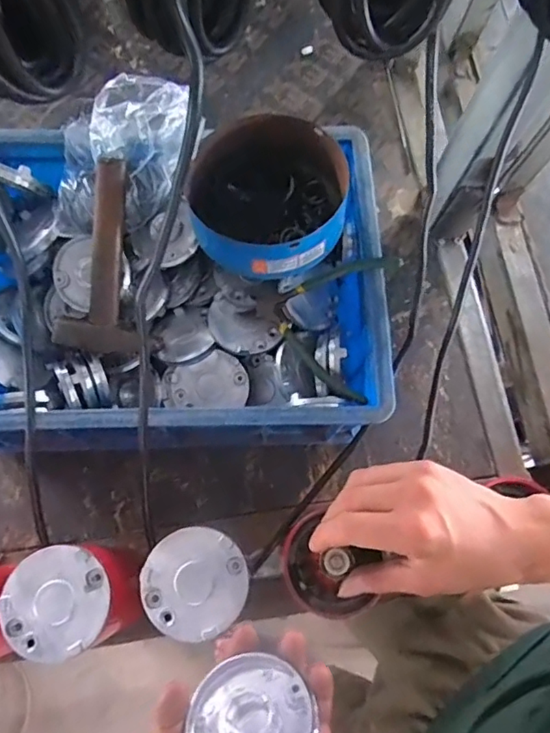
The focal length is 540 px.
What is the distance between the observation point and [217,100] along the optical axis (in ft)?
2.485

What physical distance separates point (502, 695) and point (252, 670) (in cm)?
19.0

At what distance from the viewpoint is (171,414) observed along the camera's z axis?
17.53 inches

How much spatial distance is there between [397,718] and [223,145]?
0.524m

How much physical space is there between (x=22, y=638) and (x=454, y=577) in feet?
0.972

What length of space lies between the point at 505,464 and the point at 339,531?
1.029 ft

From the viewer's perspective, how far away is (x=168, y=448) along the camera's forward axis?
1.869ft

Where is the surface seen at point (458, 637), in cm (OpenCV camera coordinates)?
(16.5, 24.4, 48.2)

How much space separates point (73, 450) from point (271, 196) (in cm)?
33.0

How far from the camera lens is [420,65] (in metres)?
0.738

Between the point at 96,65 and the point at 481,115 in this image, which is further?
the point at 96,65

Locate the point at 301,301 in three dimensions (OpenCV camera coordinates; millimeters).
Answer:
(26, -63, 525)

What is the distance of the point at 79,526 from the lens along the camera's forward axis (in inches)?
21.74

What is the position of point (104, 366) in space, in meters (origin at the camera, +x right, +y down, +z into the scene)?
(-0.173, 0.000, 0.543)

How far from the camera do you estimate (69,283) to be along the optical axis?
0.532 metres

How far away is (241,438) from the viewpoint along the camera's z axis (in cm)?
57.1

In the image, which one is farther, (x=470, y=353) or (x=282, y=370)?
(x=470, y=353)

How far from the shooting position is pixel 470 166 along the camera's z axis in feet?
1.813

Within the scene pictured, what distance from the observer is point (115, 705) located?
1242 millimetres

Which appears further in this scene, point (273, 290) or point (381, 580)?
point (273, 290)

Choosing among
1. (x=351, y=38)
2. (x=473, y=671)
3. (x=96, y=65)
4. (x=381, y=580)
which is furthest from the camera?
(x=96, y=65)

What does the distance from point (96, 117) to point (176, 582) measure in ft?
1.335

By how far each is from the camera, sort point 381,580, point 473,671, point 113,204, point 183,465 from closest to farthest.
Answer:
point 381,580 → point 473,671 → point 113,204 → point 183,465
